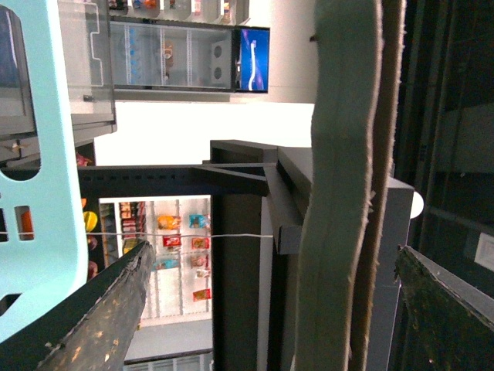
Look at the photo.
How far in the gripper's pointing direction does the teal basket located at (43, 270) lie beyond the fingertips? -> 8.2 cm
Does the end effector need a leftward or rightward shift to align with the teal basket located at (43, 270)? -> Left
